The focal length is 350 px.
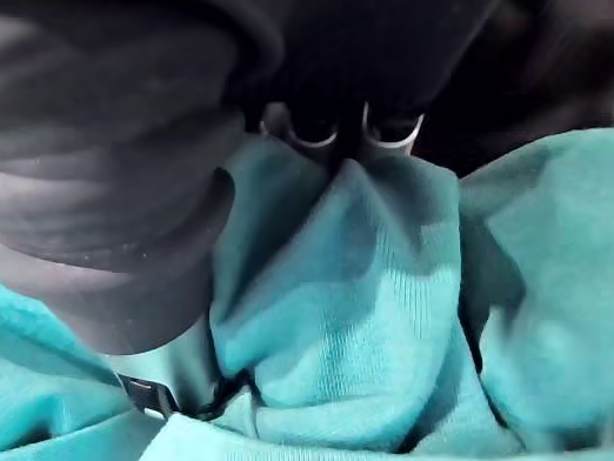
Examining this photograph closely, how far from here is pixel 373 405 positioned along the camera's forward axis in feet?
0.232

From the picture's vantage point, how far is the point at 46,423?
0.081m

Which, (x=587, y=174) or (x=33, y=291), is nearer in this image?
(x=33, y=291)

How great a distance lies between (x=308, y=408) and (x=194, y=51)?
0.229ft

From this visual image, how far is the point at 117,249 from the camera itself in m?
0.060

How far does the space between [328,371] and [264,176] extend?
0.138ft

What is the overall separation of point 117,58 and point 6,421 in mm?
91

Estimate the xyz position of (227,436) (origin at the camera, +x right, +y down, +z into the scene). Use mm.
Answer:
(-17, 45, 75)

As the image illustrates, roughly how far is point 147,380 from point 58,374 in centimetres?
3.1

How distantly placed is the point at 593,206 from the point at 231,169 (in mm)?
75

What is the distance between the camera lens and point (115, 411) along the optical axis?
8.7 cm

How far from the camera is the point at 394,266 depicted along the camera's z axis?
68 mm

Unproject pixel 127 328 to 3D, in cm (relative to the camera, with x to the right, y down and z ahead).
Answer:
(-3.3, 1.8, 6.4)

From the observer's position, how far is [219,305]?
0.074 metres

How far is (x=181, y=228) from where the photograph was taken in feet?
0.209

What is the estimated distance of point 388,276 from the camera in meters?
0.068

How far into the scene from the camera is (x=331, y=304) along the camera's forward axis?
0.225 feet

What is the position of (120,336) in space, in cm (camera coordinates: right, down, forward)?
(-3.5, 2.0, 6.4)

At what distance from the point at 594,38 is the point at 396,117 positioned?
16.6cm

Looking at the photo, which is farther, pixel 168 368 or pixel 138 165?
pixel 168 368
